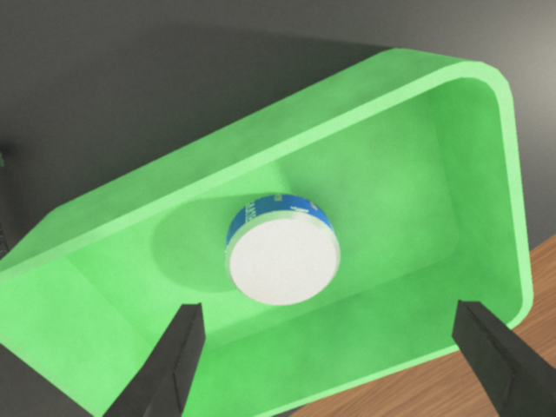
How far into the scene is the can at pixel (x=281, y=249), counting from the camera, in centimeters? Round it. about 25 cm
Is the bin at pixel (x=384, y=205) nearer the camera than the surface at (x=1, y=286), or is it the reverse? the surface at (x=1, y=286)
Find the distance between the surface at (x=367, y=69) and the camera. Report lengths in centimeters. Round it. about 20 cm
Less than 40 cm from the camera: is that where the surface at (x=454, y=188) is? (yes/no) yes
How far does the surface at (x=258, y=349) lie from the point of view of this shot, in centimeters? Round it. about 31 cm
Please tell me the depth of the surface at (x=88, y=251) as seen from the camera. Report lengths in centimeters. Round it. about 27 cm
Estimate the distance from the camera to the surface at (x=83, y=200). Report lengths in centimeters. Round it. about 24 cm
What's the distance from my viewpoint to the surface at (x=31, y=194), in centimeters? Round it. about 25 cm
